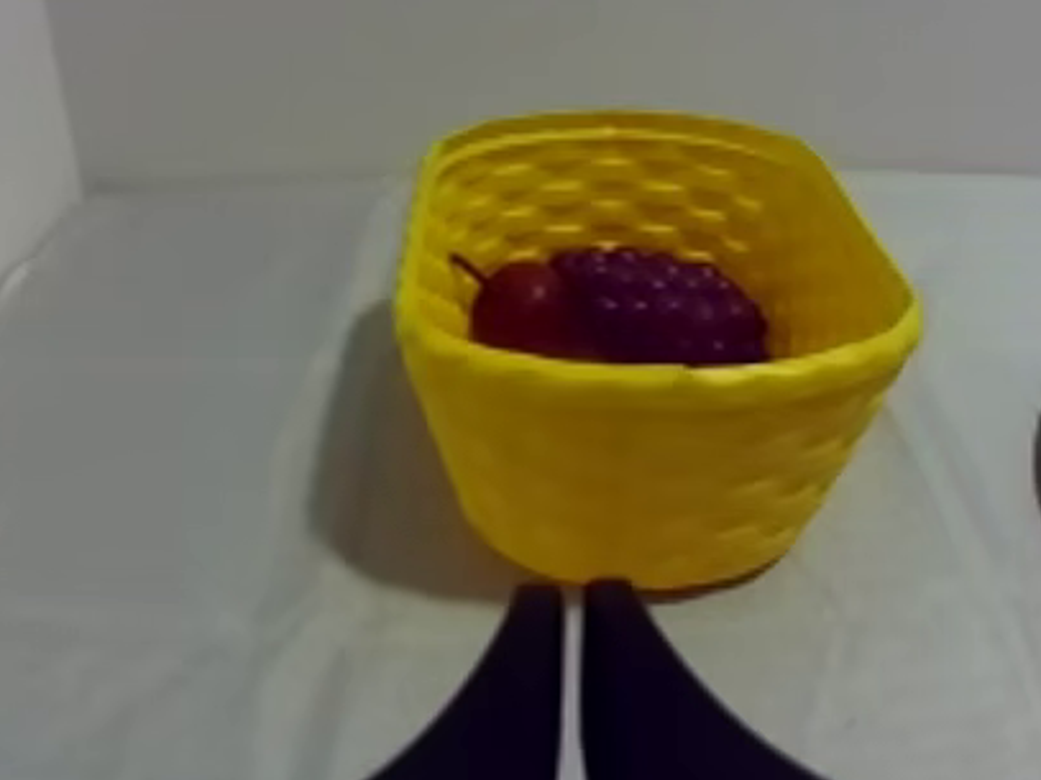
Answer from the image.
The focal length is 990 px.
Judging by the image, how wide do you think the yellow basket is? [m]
0.173
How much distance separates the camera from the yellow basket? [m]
0.329
